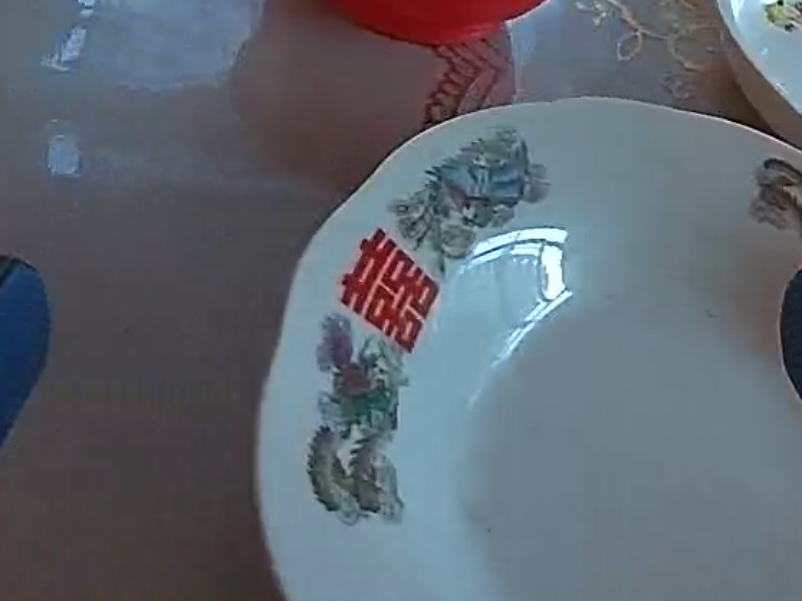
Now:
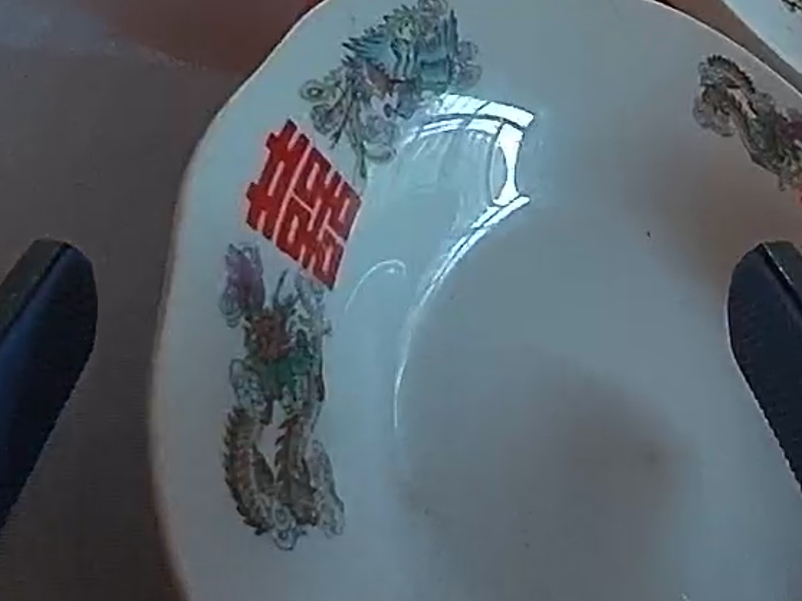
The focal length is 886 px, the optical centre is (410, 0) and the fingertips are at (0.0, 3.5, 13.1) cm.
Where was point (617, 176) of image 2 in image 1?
[680, 267]
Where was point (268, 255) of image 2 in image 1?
[357, 324]
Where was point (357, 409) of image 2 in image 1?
[428, 445]
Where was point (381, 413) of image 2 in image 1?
[452, 448]
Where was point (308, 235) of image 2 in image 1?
[391, 312]
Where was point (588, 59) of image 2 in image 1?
[648, 172]
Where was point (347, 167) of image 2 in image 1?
[427, 263]
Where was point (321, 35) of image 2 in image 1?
[408, 165]
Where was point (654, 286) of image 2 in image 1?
[717, 359]
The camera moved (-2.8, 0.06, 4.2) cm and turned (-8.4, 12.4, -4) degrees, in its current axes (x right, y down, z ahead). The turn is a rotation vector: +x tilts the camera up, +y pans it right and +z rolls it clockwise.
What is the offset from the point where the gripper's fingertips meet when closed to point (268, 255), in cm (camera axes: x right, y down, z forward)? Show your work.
In image 1: (357, 324)
Lens distortion: small
With the camera's turn undone = (357, 324) rotated by (8.4, -12.4, 4) degrees = (147, 181)
Shift in x = 147 - 268 = -121 px
Pixels from centre = 147 - 410 = -263 px
Depth = (focal length * move right - pixels from centre * move ahead) / shift = (886 * (-2.8) - (-263) * 4.2) / (-121) = (-2480.8 - (-1104.6)) / (-121) = -1376.2 / (-121) = 11.4 cm
Right of the camera = (x - centre x) * depth / focal length = (268 - 410) * 11.4 / 886 = -1.8 cm
Down from the camera = (y - centre y) * depth / focal length = (255 - 0) * 11.4 / 886 = 3.3 cm
From the fingertips = (right, down, depth) - fingertips = (-1.8, 3.3, 11.4) - (0.0, 3.5, 13.1) = (-1.8, -0.2, -1.7) cm
Between the fingers? yes
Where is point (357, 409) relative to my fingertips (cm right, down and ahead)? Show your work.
In image 1: (428, 445)
Lens distortion: large, but it mostly cancels out here
With the camera's turn undone = (428, 445) rotated by (8.4, -12.4, 4) degrees = (213, 294)
Shift in x = 213 - 357 = -144 px
Pixels from centre = 213 - 410 = -197 px
Depth = (focal length * move right - pixels from centre * move ahead) / shift = (886 * (-2.8) - (-197) * 4.2) / (-144) = (-2480.8 - (-827.4)) / (-144) = -1653.4 / (-144) = 11.5 cm
Right of the camera ~ -0.8 cm
Down from the camera ~ 5.7 cm
From the fingertips = (right, down, depth) - fingertips = (-0.8, 5.7, 11.5) - (0.0, 3.5, 13.1) = (-0.8, 2.2, -1.6) cm
Between the fingers? maybe
